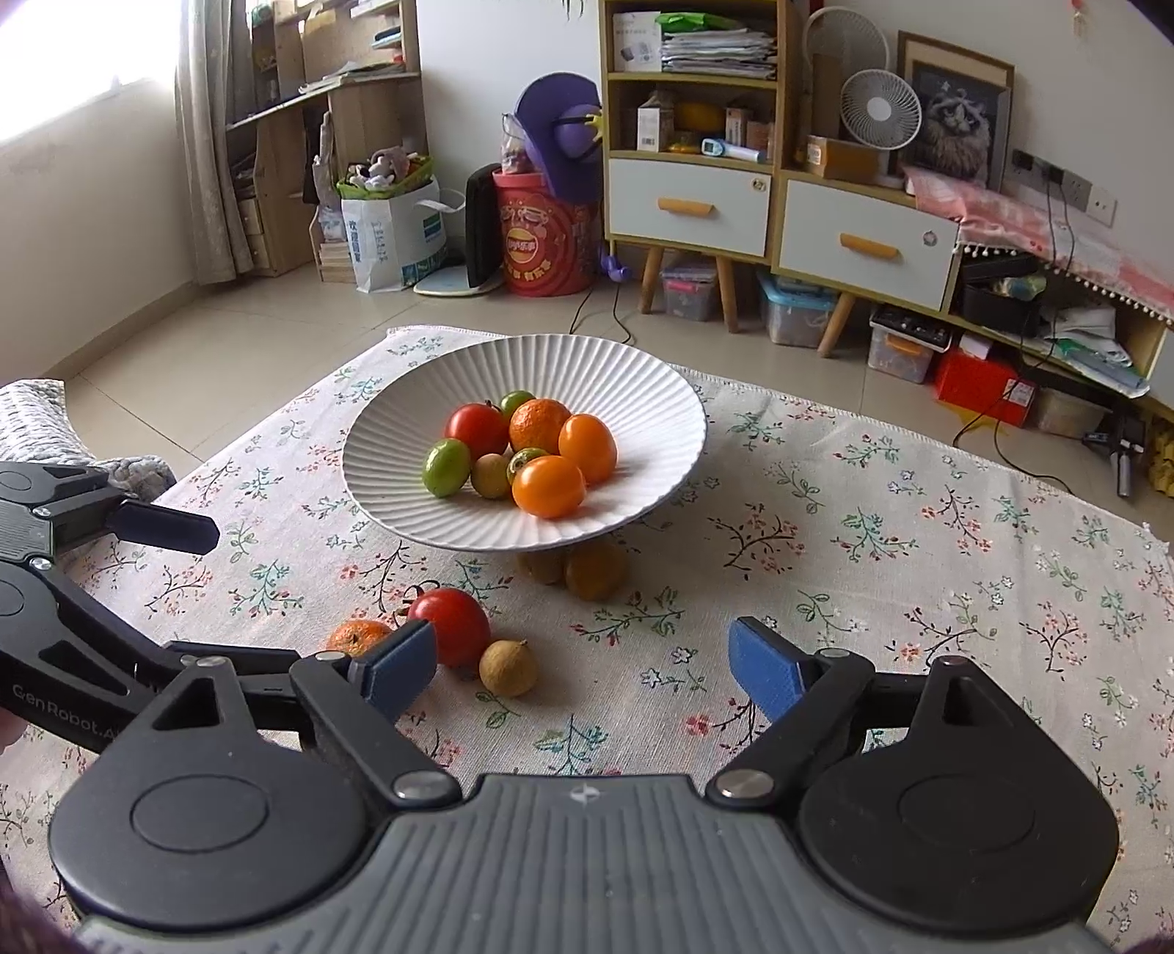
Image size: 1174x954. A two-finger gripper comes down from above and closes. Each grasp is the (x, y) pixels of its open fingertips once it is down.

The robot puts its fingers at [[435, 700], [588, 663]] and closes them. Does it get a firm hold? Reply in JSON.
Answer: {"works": true}

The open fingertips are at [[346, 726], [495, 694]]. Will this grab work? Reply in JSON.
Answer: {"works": false, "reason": "finger_hits_object"}

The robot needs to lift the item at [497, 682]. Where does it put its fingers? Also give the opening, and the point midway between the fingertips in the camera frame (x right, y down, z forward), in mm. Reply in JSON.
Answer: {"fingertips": [[461, 694], [561, 666]], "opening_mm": 45, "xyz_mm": [-31, 78, 224]}

